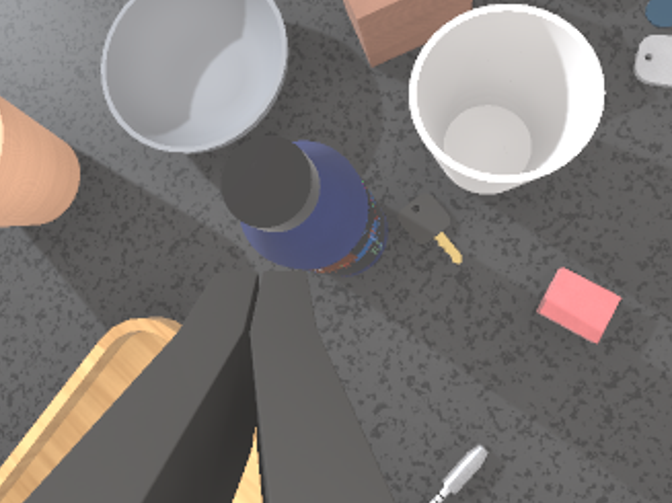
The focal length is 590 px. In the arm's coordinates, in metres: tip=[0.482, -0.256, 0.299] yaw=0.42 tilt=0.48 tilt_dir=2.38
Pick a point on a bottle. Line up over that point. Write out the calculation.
Bottle: pixel (288, 194)
Spot straight below the gripper: (380, 305)
Gap right in the image ≈ -0.012 m
Gap up in the image ≈ 0.037 m
Image right, in the arm's axes = (cos(yaw), sin(yaw)) = (cos(0.42), sin(0.42)) = (0.913, 0.408)
Image up, in the arm's axes = (-sin(yaw), cos(yaw)) = (-0.408, 0.913)
Move = gap right * image right + gap up * image up = -0.012 * (0.913, 0.408) + 0.037 * (-0.408, 0.913) = (-0.026, 0.029) m
New position = tip + move = (0.482, -0.256) + (-0.026, 0.029) = (0.456, -0.227) m
Length of the move = sqrt((-0.026)^2 + 0.029^2) = 0.039 m
Already lined up (within 0.02 m)? 0.039 >= 0.02, so no
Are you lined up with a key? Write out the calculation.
Key: pixel (428, 224)
Spot straight below the gripper: (380, 305)
Gap right in the image ≈ 0.029 m
Gap up in the image ≈ 0.043 m
Image right, in the arm's axes = (cos(yaw), sin(yaw)) = (cos(0.42), sin(0.42)) = (0.913, 0.408)
Image up, in the arm's axes = (-sin(yaw), cos(yaw)) = (-0.408, 0.913)
Move = gap right * image right + gap up * image up = 0.029 * (0.913, 0.408) + 0.043 * (-0.408, 0.913) = (0.009, 0.051) m
New position = tip + move = (0.482, -0.256) + (0.009, 0.051) = (0.491, -0.205) m
Length of the move = sqrt(0.009^2 + 0.051^2) = 0.052 m
Lined up (within 0.02 m)? 0.052 >= 0.02, so no
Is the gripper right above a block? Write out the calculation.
Block: pixel (578, 304)
Spot straight below the gripper: (380, 305)
Gap right in the image ≈ 0.099 m
Gap up in the image ≈ -0.001 m
Image right, in the arm's axes = (cos(yaw), sin(yaw)) = (cos(0.42), sin(0.42)) = (0.913, 0.408)
Image up, in the arm's axes = (-sin(yaw), cos(yaw)) = (-0.408, 0.913)
Move = gap right * image right + gap up * image up = 0.099 * (0.913, 0.408) + (-0.001) * (-0.408, 0.913) = (0.091, 0.039) m
New position = tip + move = (0.482, -0.256) + (0.091, 0.039) = (0.573, -0.217) m
Length of the move = sqrt(0.091^2 + 0.039^2) = 0.099 m
Lined up (within 0.02 m)? 0.099 >= 0.02, so no
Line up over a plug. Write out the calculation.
Plug: pixel (461, 473)
Spot straight below the gripper: (380, 305)
Gap right in the image ≈ 0.038 m
Gap up in the image ≈ -0.082 m
Image right, in the arm's axes = (cos(yaw), sin(yaw)) = (cos(0.42), sin(0.42)) = (0.913, 0.408)
Image up, in the arm's axes = (-sin(yaw), cos(yaw)) = (-0.408, 0.913)
Move = gap right * image right + gap up * image up = 0.038 * (0.913, 0.408) + (-0.082) * (-0.408, 0.913) = (0.068, -0.059) m
New position = tip + move = (0.482, -0.256) + (0.068, -0.059) = (0.550, -0.315) m
Length of the move = sqrt(0.068^2 + (-0.059)^2) = 0.090 m
Already lined up (within 0.02 m)? 0.090 >= 0.02, so no
